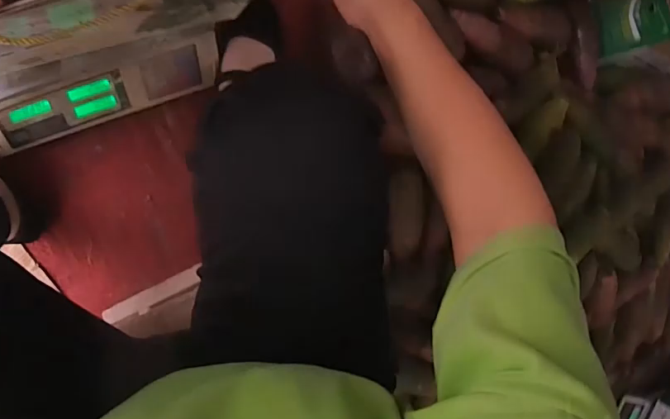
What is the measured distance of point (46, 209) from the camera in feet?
2.068

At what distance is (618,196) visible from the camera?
76.2 cm

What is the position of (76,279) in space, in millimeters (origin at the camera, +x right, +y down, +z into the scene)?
(-368, 111, 666)

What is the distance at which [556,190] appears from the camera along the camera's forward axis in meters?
0.756

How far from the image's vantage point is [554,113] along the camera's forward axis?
0.794 metres

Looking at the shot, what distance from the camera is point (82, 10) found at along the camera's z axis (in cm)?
34.4

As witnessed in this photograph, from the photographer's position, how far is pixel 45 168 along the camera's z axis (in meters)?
0.616

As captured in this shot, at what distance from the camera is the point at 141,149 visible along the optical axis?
662mm

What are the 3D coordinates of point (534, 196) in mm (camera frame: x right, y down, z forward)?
(142, -5, 339)

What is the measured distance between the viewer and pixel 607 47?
33.14 inches

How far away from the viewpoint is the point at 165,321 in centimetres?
54.7

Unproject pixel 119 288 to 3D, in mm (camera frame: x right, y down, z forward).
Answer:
(-313, 125, 699)
